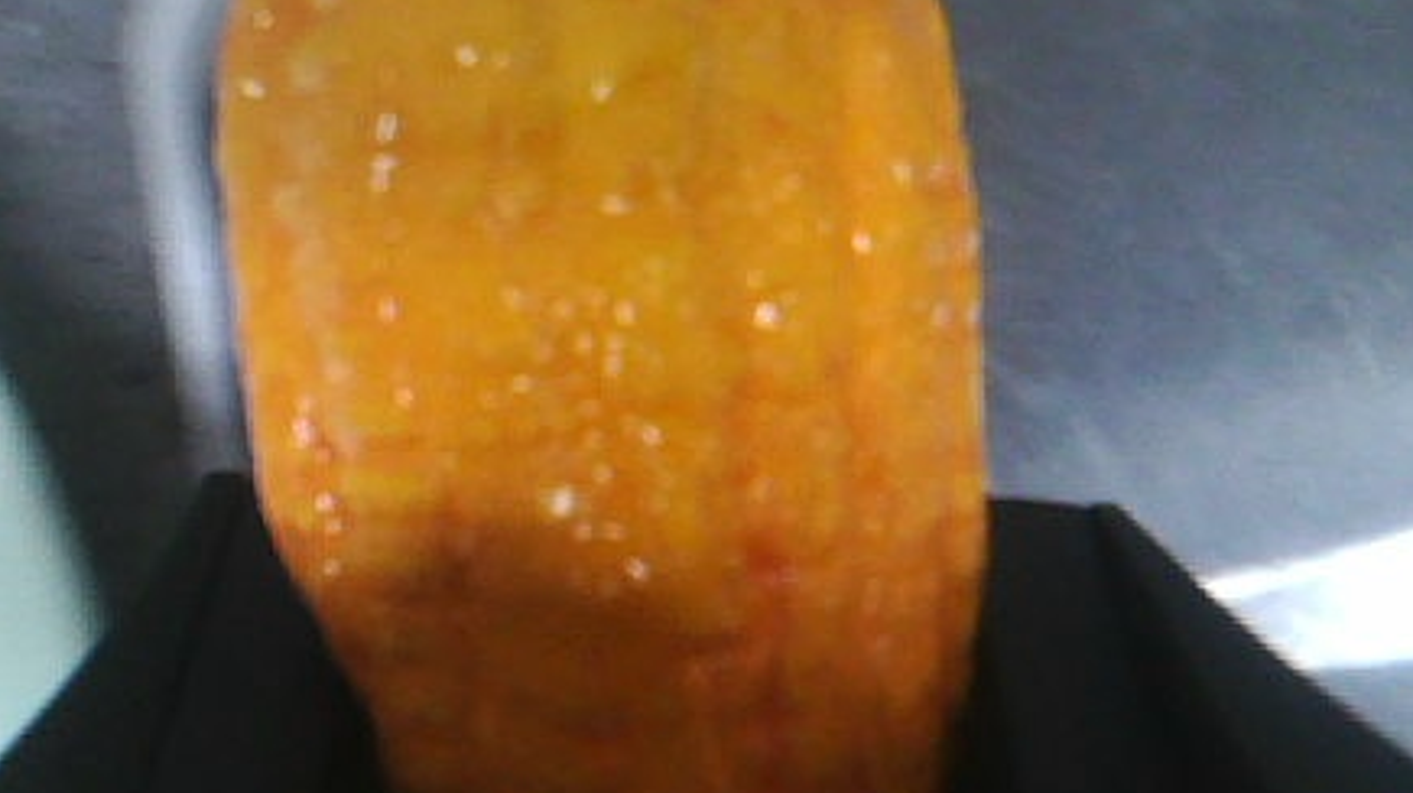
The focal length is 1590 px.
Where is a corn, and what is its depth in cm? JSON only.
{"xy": [599, 177], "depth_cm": 8.3}
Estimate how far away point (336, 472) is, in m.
0.088
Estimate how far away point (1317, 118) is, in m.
0.166
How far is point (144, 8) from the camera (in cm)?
18.0
